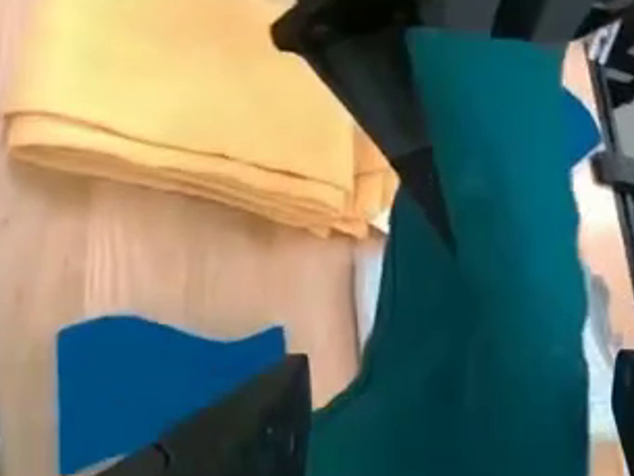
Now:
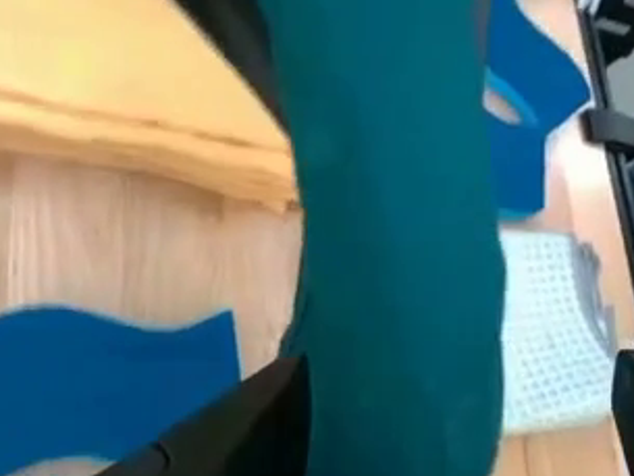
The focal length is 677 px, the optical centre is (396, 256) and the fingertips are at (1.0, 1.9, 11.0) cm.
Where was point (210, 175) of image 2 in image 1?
[264, 203]
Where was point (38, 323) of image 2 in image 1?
[113, 330]
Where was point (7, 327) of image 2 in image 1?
[87, 333]
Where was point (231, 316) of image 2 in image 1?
[281, 331]
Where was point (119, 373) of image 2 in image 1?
[184, 377]
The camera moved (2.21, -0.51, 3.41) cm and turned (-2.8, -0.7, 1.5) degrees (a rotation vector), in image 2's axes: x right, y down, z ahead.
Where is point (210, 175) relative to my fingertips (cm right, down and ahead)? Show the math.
Match in image 1: (264, 203)
Lens distortion: small
Corrected for the turn = (264, 203) rotated by (2.8, 0.7, -1.5) degrees = (270, 173)
Parallax in x = 270 - 210 = 60 px
Pixels from centre = 270 - 396 = -126 px
Depth = (focal length × move right - pixels from centre × move ahead) / parallax = (677 × 2.21 - (-126) × 3.41) / 60 = (1496.17 - (-429.66)) / 60 = 1925.83 / 60 = 32.1 cm
Right of the camera = (x - centre x) × depth / focal length = (210 - 396) × 32.1 / 677 = -8.8 cm
Down from the camera = (y - centre y) × depth / focal length = (175 - 256) × 32.1 / 677 = -3.8 cm
Offset = (right, down, depth) - fingertips = (-8.8, -3.8, 32.1) - (1.0, 1.9, 11.0) = (-9.8, -5.7, 21.1) cm
Between the fingers? no
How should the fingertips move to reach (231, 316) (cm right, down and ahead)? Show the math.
Match in image 1: (281, 331)
Lens distortion: small
Corrected for the turn = (281, 331) rotated by (2.8, 0.7, -1.5) degrees = (292, 300)
Parallax in x = 292 - 231 = 61 px
Pixels from centre = 292 - 396 = -104 px
Depth = (focal length × move right - pixels from centre × move ahead) / parallax = (677 × 2.21 - (-104) × 3.41) / 61 = (1496.17 - (-354.64)) / 61 = 1850.81 / 61 = 30.3 cm
Right of the camera = (x - centre x) × depth / focal length = (231 - 396) × 30.3 / 677 = -7.4 cm
Down from the camera = (y - centre y) × depth / focal length = (316 - 256) × 30.3 / 677 = 2.7 cm
Offset = (right, down, depth) - fingertips = (-7.4, 2.7, 30.3) - (1.0, 1.9, 11.0) = (-8.4, 0.8, 19.3) cm
Between the fingers? no
